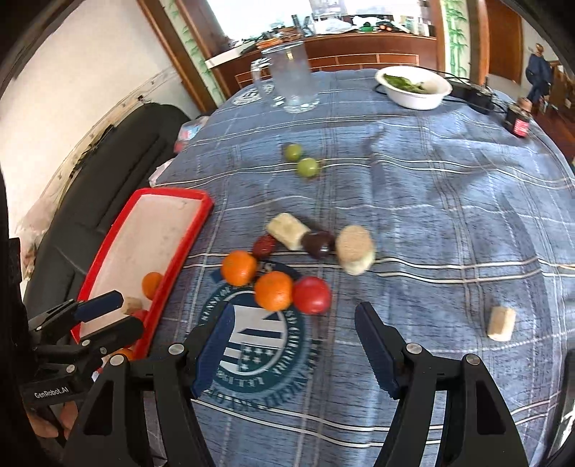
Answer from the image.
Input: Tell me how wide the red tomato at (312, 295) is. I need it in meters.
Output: The span of the red tomato at (312, 295) from edge to edge is 0.033 m.
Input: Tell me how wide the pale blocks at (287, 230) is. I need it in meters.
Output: The span of the pale blocks at (287, 230) from edge to edge is 0.036 m.
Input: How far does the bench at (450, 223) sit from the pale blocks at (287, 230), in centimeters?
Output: The distance separating the pale blocks at (287, 230) and the bench at (450, 223) is roughly 17.1 cm.
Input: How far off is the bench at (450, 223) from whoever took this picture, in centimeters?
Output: Along the camera's viewing axis, the bench at (450, 223) is 18.8 cm out.
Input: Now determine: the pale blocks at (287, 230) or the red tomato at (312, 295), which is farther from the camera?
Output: Comparing the pale blocks at (287, 230) with the red tomato at (312, 295), the object at greater depth is the pale blocks.
